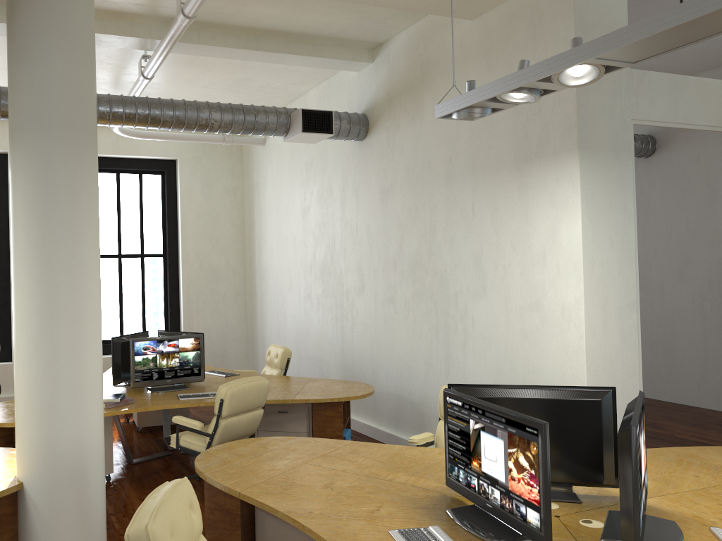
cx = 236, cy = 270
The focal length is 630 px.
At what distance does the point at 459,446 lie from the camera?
308 cm

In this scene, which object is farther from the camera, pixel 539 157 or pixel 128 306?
pixel 128 306

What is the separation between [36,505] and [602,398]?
3.08 meters

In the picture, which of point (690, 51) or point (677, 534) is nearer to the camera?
point (677, 534)

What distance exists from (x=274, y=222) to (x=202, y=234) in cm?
155

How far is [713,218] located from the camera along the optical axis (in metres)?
8.13

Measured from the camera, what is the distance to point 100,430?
3.76 metres

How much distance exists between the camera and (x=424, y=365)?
6333 mm

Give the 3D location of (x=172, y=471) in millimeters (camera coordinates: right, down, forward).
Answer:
(-625, 1976, 6137)

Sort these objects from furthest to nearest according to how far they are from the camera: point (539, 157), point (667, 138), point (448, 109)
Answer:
1. point (667, 138)
2. point (539, 157)
3. point (448, 109)

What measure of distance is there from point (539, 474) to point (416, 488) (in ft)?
3.14

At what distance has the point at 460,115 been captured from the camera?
12.7ft

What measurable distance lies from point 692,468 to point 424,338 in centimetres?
288

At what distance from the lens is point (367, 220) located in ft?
23.9

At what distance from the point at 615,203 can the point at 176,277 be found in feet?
23.9

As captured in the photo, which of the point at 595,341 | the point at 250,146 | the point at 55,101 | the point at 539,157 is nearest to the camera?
the point at 55,101

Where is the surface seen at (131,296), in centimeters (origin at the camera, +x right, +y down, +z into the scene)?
(-310, 76, 1851)

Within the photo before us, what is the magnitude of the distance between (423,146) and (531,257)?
1781 mm

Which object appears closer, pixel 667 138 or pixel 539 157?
pixel 539 157

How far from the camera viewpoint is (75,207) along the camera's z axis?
3.63 meters

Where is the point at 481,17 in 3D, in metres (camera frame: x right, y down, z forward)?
(2.15, -2.22, 5.49)

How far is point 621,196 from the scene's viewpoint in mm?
4721

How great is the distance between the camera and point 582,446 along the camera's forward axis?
10.3 feet
